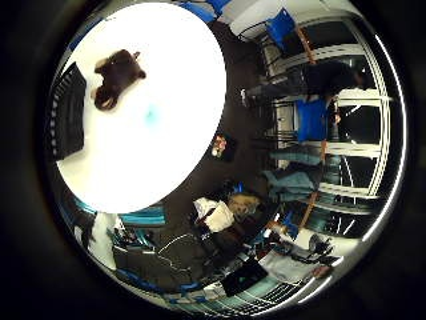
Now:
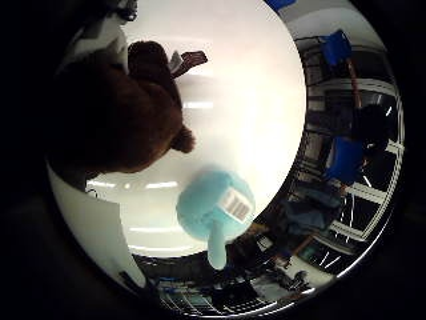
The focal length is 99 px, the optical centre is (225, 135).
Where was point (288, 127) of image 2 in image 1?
[206, 83]
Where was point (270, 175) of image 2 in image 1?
[200, 113]
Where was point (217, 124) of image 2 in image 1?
[157, 85]
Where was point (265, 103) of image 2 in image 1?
[183, 72]
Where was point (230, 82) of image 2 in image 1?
[162, 67]
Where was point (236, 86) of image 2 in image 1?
[165, 68]
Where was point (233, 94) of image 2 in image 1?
[164, 72]
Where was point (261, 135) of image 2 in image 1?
[183, 88]
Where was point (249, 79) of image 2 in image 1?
[172, 64]
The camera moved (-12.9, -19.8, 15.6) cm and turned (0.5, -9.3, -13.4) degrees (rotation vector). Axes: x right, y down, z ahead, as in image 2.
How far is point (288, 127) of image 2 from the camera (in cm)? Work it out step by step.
In image 1: (206, 83)
Lens distortion: too large to triangulate
Estimated depth ≈ 23.2 cm
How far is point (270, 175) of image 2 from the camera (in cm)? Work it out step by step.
In image 1: (200, 113)
Lens distortion: too large to triangulate
Estimated depth ≈ 23.0 cm
